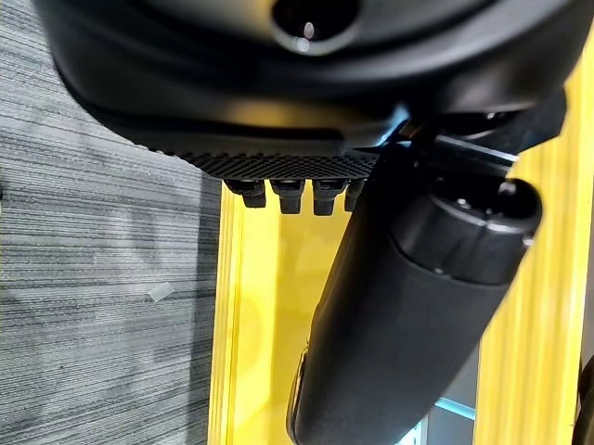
**Say the depth of the surface at <187, 394>. Use meters. Return JSON.**
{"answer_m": 0.605}

**Need the farther of the surface at <512, 135> and the surface at <148, 263> from the camera. Return JSON.**
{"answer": "surface at <148, 263>"}

**Estimate the camera's range to the surface at <334, 63>. Use meters. Return JSON.**
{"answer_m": 0.046}

**From the camera, how far is the surface at <121, 147>? Use meters. Return JSON.**
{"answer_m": 0.524}

**Tell me which of the surface at <416, 336> and the surface at <272, 412> is more distant from the lens. Return JSON.**
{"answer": "surface at <272, 412>"}

